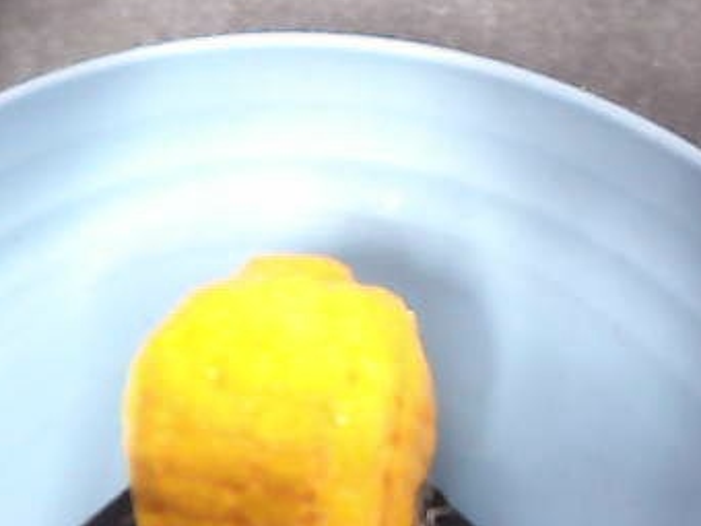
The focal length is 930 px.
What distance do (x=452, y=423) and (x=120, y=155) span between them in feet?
0.224

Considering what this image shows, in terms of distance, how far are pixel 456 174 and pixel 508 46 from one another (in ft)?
0.108

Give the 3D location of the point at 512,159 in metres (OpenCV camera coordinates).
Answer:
(0.024, -0.015, 0.142)

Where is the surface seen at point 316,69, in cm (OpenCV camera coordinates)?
(-0.5, -2.9, 14.4)

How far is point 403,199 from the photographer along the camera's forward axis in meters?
0.149

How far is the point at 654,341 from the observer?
0.458ft

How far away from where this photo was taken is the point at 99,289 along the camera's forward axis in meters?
0.153

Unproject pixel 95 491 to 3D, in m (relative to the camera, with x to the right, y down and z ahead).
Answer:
(-0.041, 0.037, 0.145)

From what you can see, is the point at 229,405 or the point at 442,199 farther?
the point at 442,199

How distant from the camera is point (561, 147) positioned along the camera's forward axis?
0.453ft

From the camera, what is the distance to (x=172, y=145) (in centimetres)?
15.0

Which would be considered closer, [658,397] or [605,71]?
[658,397]

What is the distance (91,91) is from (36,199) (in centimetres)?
2.0

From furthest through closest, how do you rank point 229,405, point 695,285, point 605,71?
1. point 605,71
2. point 695,285
3. point 229,405

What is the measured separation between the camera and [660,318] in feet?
0.456

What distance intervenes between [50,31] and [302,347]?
10.5 centimetres

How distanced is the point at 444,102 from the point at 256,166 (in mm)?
31

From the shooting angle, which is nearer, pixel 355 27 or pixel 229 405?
pixel 229 405

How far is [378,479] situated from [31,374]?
74mm

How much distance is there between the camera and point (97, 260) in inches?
6.03

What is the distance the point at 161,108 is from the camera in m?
0.148

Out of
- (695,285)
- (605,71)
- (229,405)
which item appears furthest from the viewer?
(605,71)

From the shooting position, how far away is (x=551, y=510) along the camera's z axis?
136 mm
